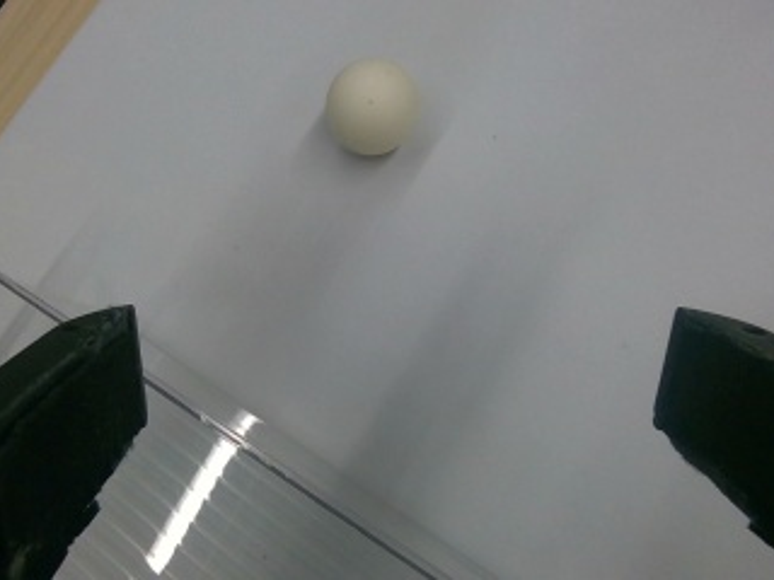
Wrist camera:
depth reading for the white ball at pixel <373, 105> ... 8 inches
